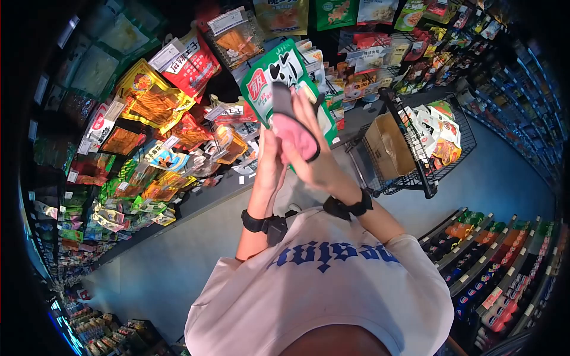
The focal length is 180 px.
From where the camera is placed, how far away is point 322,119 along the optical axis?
0.368 meters

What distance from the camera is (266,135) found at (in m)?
0.223

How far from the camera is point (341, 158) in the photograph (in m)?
1.543

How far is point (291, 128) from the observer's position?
265mm

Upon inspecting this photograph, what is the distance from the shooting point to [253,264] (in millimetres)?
324

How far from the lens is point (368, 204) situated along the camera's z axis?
1.135 ft

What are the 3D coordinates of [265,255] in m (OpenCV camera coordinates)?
(-0.069, 0.156, 0.363)

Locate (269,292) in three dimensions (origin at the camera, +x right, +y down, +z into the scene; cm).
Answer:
(-4.1, 15.7, 22.5)

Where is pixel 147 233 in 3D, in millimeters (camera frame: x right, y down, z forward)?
(-1785, 612, 1556)

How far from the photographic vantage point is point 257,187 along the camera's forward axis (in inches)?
11.80

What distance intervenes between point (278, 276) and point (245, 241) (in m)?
0.135

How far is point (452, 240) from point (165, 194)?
2188mm

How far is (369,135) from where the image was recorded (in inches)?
35.07

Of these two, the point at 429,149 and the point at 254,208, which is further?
the point at 429,149

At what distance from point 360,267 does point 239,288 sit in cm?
19.3

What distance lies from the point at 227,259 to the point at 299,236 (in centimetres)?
17.2

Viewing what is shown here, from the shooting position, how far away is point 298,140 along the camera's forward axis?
0.274 metres

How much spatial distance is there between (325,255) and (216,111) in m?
0.524

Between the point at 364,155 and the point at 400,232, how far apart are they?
4.159 feet
